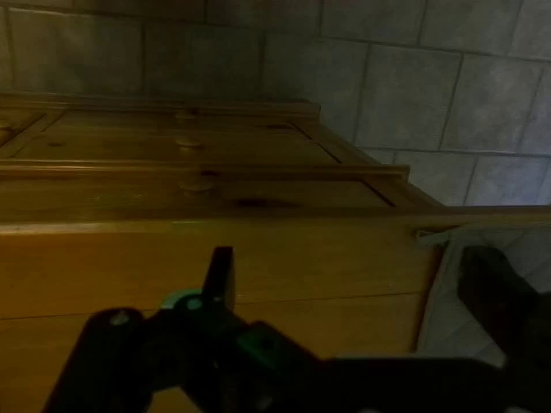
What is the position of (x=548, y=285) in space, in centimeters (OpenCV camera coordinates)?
(29.8, 8.7, 46.4)

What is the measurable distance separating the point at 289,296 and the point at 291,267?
3.4 cm

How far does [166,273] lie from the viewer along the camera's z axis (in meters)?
0.373

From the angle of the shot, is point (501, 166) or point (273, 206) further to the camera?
point (501, 166)

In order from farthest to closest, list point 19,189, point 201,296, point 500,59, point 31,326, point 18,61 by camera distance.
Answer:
point 500,59 > point 18,61 > point 19,189 > point 31,326 > point 201,296

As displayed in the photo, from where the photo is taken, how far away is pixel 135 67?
83.7 cm

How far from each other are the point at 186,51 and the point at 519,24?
791mm

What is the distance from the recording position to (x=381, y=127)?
103.1 centimetres

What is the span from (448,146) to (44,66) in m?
0.946

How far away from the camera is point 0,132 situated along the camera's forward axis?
56.5cm

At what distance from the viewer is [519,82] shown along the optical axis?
42.51 inches

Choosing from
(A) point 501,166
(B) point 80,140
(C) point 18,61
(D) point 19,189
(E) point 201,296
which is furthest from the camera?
(A) point 501,166

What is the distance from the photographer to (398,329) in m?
0.460

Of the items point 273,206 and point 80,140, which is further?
point 80,140

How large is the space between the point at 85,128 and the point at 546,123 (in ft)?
3.749

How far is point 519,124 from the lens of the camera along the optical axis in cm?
112.7

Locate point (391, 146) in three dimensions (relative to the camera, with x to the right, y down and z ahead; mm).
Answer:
(288, -150, 1057)

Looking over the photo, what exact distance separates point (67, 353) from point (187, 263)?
13.8 centimetres

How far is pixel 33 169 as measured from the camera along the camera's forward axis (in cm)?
43.8

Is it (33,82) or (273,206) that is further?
(33,82)

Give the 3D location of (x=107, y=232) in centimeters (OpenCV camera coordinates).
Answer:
(-13.7, 2.1, 34.2)

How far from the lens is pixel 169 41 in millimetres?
834

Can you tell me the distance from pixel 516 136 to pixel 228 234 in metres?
1.054
